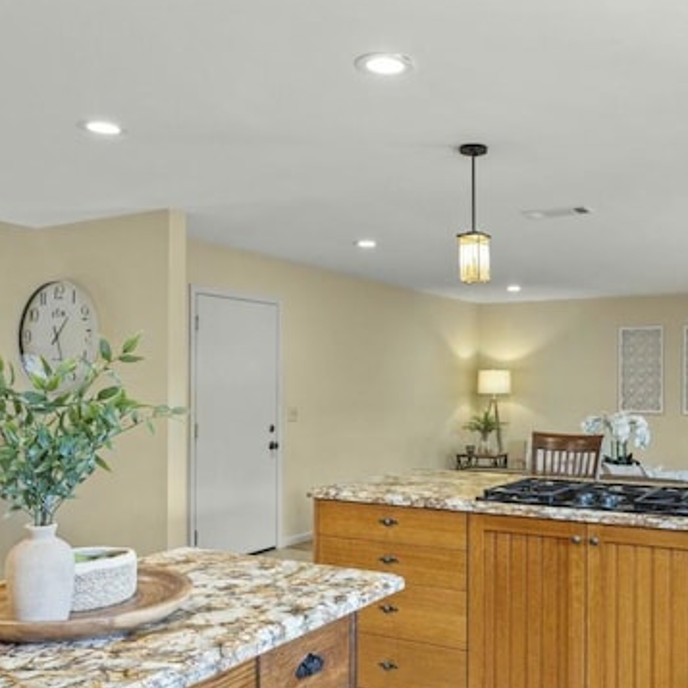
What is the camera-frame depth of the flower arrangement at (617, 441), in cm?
369.1
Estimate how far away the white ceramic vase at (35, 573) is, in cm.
127.8
